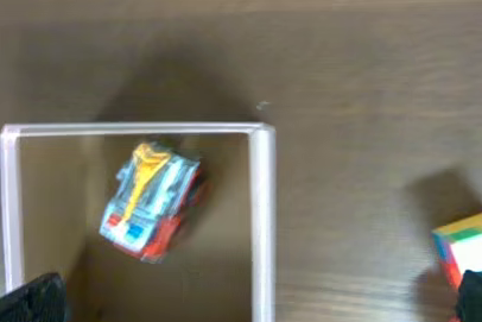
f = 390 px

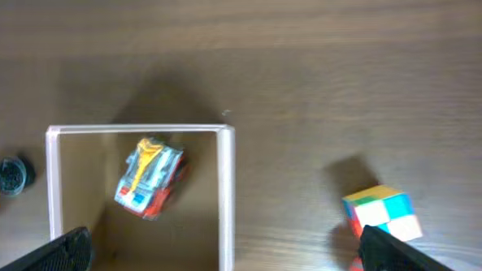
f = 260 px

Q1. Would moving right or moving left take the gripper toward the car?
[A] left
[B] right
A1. A

